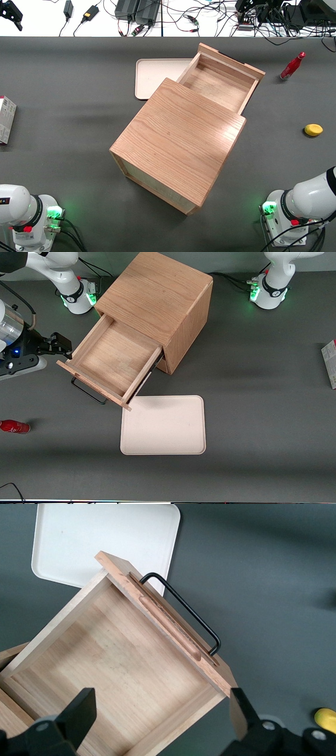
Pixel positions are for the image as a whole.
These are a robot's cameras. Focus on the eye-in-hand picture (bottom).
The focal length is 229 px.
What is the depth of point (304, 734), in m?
0.09
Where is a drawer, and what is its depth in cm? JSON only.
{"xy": [119, 667], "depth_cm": 44.5}
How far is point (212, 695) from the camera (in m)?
0.38
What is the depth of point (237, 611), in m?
0.61
